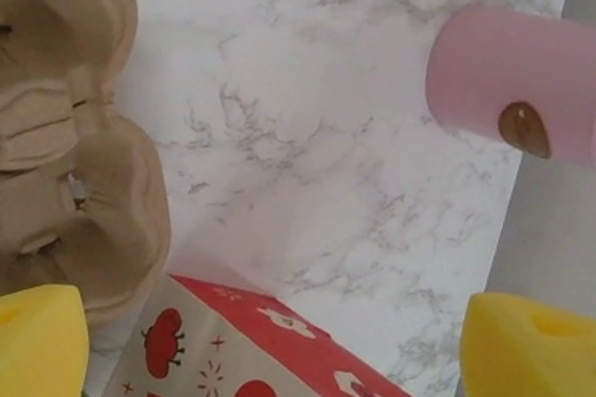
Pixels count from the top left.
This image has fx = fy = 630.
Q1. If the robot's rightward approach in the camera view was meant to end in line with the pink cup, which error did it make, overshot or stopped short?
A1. stopped short

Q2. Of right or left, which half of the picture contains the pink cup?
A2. right

